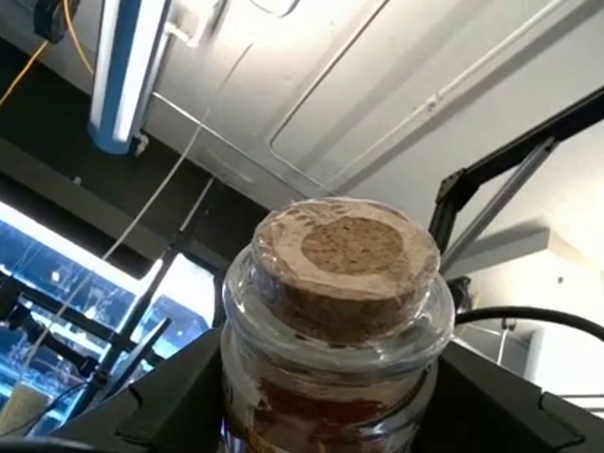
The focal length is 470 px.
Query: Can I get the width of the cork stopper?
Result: 2.9 cm
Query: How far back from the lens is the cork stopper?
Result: 7.7 cm
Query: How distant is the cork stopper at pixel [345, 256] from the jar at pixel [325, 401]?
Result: 2.4 cm
